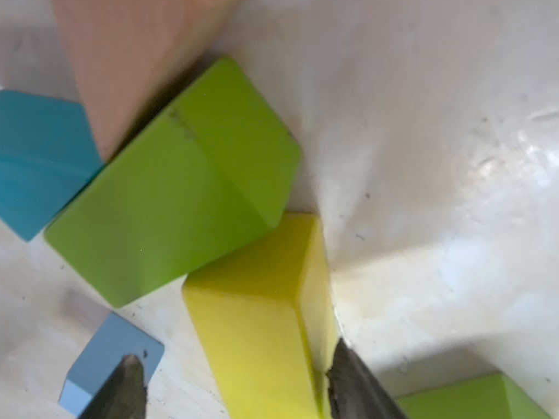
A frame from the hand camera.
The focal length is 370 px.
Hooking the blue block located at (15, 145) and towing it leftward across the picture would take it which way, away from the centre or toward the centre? away from the centre
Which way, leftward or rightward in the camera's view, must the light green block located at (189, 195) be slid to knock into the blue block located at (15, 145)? leftward
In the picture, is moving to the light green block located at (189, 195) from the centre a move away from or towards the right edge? away from
